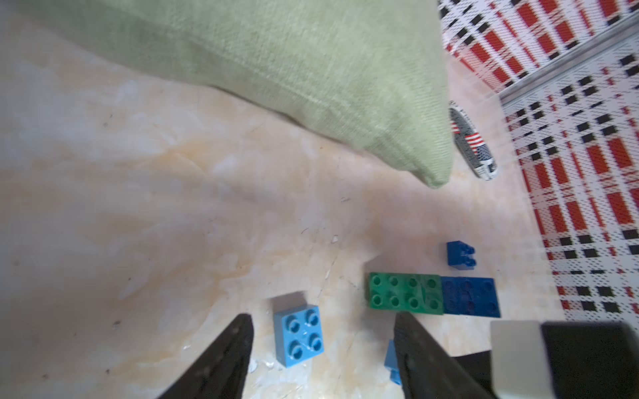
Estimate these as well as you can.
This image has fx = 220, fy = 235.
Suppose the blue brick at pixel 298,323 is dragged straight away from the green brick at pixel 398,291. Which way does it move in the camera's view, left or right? left
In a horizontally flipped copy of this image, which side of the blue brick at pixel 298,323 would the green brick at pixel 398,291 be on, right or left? left
